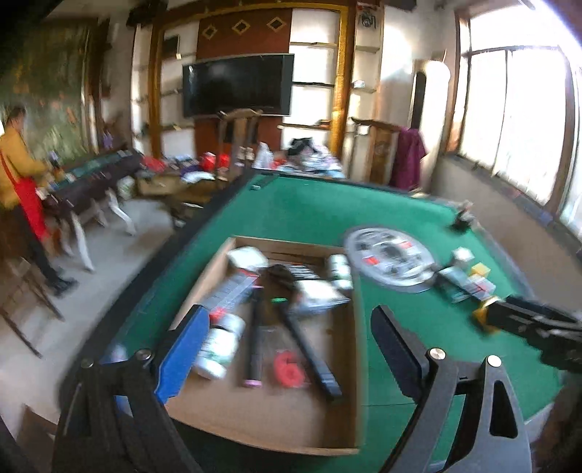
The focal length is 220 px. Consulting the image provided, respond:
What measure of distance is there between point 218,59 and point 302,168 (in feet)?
4.97

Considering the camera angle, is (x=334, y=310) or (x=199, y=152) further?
(x=199, y=152)

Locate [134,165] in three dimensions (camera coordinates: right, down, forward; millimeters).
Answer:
(-1223, -633, 1365)

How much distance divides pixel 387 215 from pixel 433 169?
5.790 feet

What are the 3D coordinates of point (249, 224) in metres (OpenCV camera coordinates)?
(-0.092, -0.048, 0.501)

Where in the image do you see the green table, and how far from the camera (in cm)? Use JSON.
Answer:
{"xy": [364, 204], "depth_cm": 64.2}

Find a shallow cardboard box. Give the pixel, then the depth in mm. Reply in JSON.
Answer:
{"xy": [262, 418], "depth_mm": 178}

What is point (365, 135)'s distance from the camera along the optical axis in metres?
1.89

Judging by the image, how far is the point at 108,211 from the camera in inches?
81.01

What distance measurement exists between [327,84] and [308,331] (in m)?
2.35

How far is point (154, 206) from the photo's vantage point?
2169mm

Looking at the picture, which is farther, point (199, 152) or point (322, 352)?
point (199, 152)

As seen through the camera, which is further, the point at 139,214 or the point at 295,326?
the point at 139,214

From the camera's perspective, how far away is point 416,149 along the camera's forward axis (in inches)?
45.02

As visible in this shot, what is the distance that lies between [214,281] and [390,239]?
391mm

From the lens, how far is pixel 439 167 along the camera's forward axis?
69.28 inches

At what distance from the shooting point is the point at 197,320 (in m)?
0.09

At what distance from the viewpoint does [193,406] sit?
17.8 cm

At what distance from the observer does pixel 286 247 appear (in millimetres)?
382
